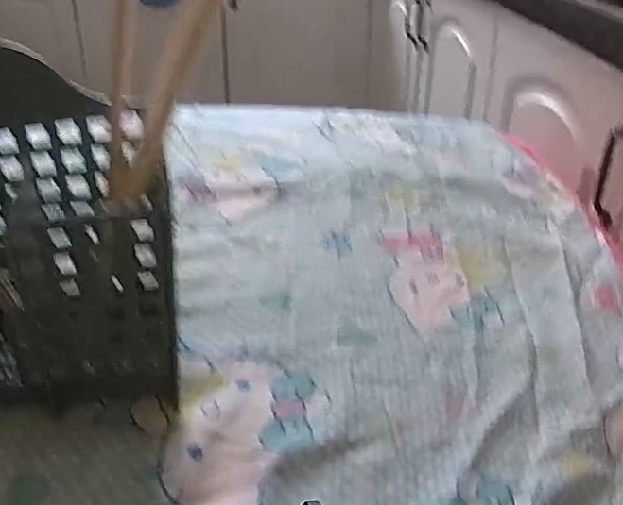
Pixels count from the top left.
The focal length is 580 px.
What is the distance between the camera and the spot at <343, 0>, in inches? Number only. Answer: 60.0
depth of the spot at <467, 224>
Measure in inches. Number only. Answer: 16.8
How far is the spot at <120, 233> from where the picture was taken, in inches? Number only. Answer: 8.0
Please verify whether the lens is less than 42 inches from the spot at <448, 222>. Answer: Yes
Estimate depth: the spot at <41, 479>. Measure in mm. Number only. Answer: 210
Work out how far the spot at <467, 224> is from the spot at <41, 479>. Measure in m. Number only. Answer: 0.338
